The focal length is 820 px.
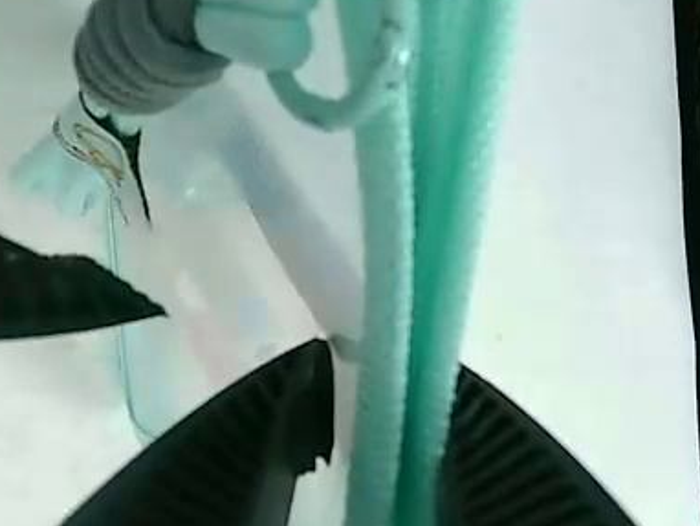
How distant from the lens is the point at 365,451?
0.351 ft

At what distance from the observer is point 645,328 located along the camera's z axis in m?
0.43

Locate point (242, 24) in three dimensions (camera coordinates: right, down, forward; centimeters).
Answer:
(-1.3, -2.9, 10.2)

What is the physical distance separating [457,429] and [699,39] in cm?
55.7

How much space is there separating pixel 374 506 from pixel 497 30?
63mm

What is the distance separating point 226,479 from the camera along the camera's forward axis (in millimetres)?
102

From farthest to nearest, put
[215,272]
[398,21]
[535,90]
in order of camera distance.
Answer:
[535,90], [215,272], [398,21]

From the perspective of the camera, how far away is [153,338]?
11.55 inches

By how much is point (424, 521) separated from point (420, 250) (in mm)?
35

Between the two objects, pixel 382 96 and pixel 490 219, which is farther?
pixel 490 219

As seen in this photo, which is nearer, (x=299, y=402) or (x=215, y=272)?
(x=299, y=402)

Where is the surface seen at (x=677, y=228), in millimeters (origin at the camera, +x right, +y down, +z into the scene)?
(177, -19, 438)

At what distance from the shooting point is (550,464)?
0.10m

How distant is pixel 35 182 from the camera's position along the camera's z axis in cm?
27.5

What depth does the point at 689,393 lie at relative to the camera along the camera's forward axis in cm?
44.4

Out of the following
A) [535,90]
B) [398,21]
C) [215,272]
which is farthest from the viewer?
[535,90]

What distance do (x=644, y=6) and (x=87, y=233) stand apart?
30.7 cm

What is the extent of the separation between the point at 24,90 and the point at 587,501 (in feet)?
0.78

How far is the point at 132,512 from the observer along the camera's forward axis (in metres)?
0.10

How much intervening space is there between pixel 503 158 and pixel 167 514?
307 millimetres

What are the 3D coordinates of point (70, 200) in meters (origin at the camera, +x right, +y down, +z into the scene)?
(-0.092, -0.021, 0.281)

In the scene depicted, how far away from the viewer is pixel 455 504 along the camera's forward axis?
0.313 feet

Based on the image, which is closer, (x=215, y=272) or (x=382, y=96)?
(x=382, y=96)
